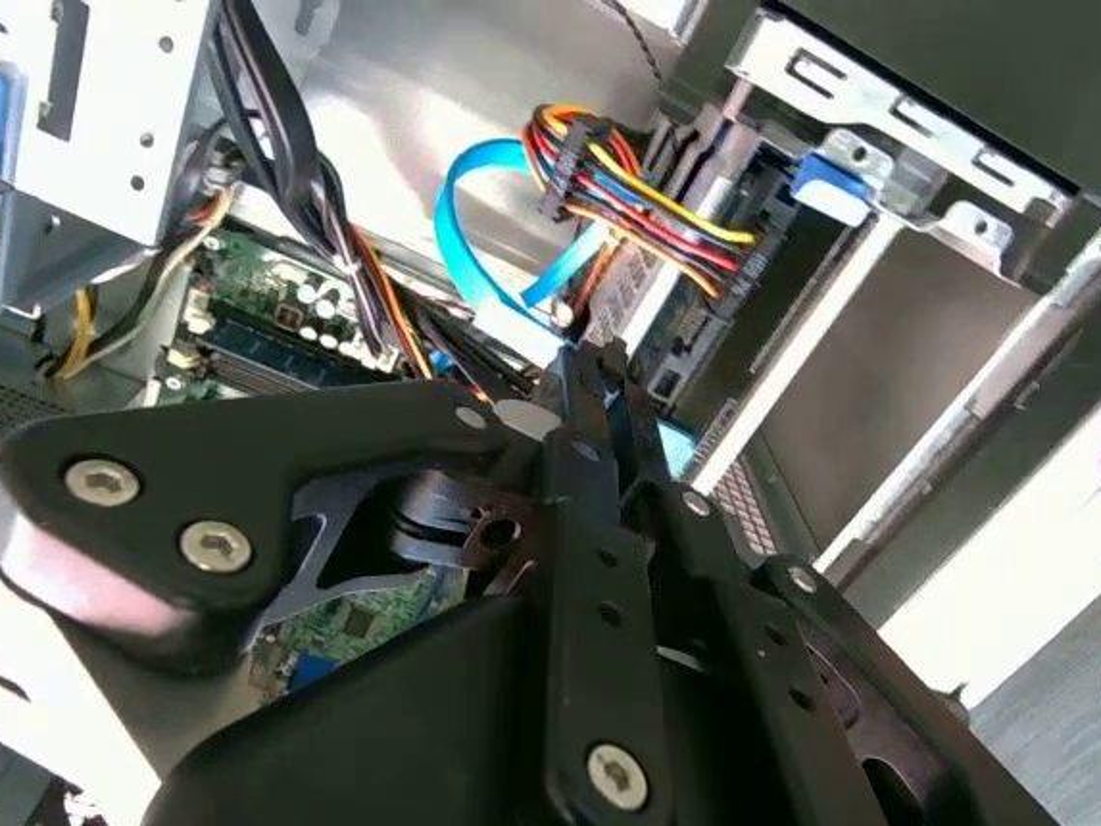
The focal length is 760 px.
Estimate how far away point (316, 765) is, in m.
0.061
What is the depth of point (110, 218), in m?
0.170
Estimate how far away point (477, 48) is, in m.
0.296
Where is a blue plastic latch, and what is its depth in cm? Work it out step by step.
Position in the image: (823, 187)
Edges: (798, 173), (869, 208)
Apparent size = √((869 − 798)² + (208 − 173)²) = 79 px
Actual size ≈ 1.7 cm
Depth = focal length × actual size / apparent size = 760 × 1.7 / 79 = 16.4 cm
